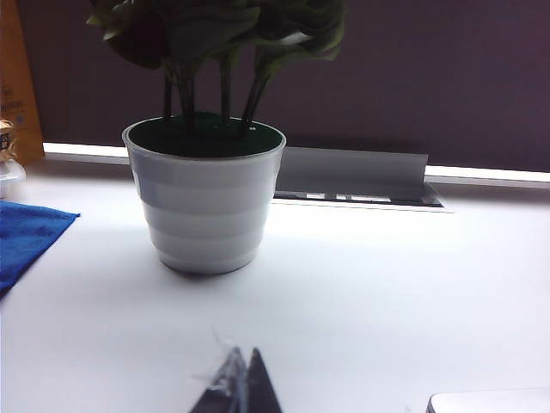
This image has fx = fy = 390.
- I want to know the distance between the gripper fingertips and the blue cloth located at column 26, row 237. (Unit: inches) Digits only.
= 17.3
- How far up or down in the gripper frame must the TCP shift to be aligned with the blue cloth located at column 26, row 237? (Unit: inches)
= 6.3 down
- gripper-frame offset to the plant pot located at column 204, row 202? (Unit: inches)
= 2.5 to the left; 3.4 down; 9.5 forward
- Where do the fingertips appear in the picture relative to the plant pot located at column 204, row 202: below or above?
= below
